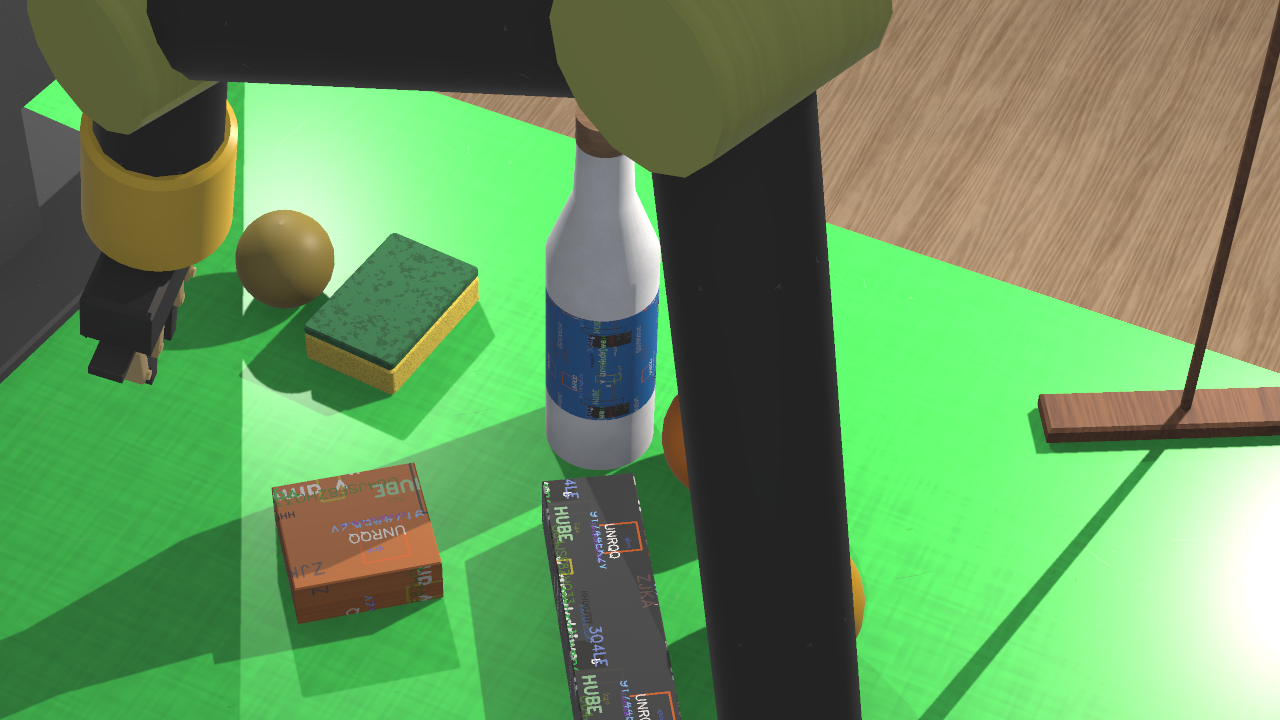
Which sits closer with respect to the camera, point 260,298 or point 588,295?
point 588,295

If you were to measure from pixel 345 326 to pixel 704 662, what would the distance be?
0.293 metres

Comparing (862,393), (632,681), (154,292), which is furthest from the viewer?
(862,393)

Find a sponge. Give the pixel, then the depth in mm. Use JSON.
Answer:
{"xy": [392, 313], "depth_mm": 1505}

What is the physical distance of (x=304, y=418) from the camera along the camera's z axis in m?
1.483

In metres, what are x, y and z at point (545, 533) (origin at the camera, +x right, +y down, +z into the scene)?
(-0.050, 0.092, 1.417)

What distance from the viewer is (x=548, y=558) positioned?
4.632 feet

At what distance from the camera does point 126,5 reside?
3.129 feet

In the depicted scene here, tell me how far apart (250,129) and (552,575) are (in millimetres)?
413

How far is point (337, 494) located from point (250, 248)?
0.590 ft

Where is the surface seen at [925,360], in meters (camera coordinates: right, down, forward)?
(0.164, 0.000, 1.527)

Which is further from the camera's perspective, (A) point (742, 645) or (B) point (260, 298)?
(B) point (260, 298)

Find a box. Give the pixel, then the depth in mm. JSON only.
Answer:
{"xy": [357, 542], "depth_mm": 1383}

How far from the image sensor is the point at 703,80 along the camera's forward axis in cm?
73.5

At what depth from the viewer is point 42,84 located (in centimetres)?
156.1

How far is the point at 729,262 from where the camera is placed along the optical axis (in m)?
0.799

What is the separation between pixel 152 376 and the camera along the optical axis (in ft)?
3.863

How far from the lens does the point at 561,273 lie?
1368 millimetres

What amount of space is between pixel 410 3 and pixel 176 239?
26.2cm
